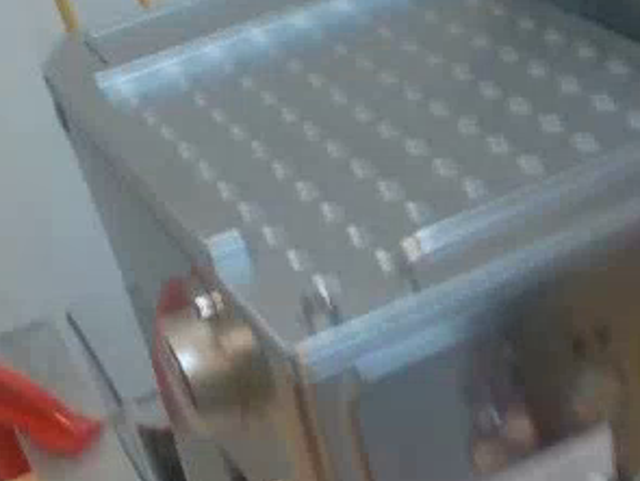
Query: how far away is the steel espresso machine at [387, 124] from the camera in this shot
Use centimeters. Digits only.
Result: 41.3
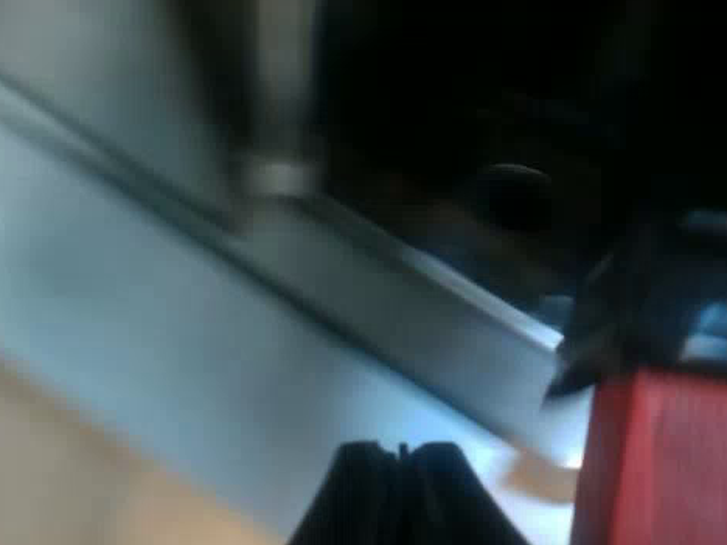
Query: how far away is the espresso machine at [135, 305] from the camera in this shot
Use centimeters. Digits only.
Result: 24.7
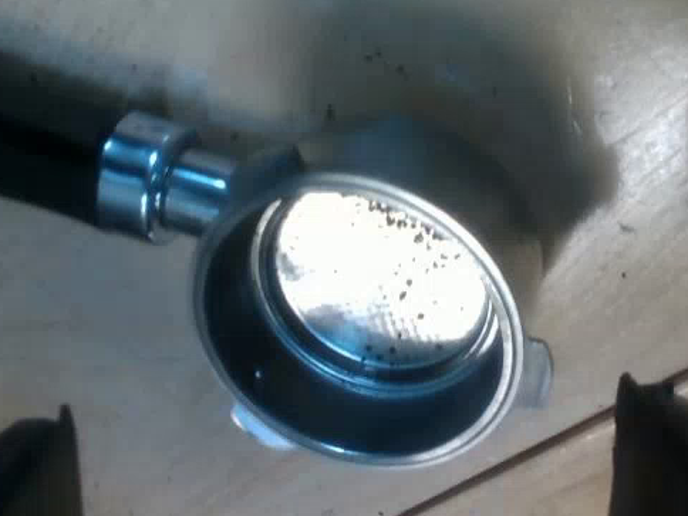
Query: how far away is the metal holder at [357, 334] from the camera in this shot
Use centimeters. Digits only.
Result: 16.7
